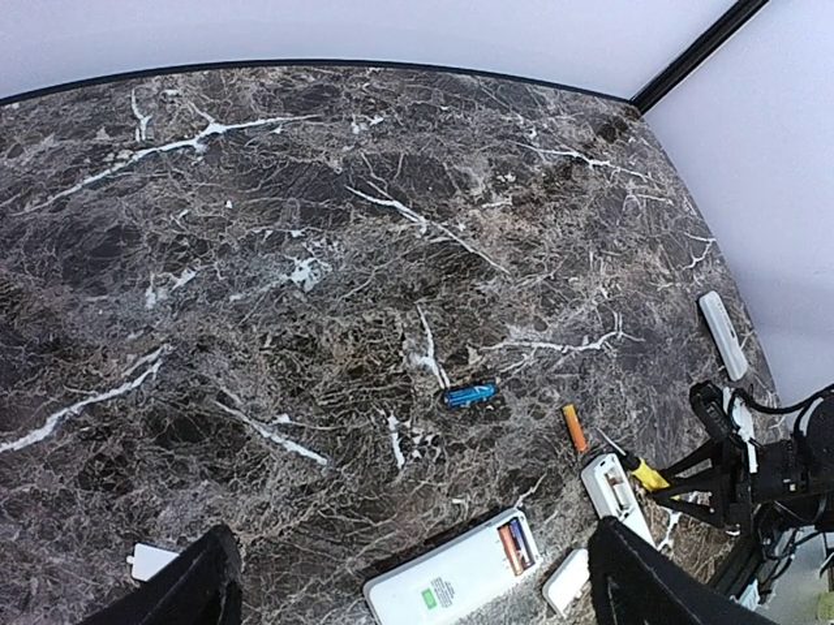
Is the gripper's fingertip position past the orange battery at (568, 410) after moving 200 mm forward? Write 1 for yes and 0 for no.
0
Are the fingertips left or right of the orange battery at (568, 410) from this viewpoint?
left
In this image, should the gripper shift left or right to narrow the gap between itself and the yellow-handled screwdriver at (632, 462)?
right
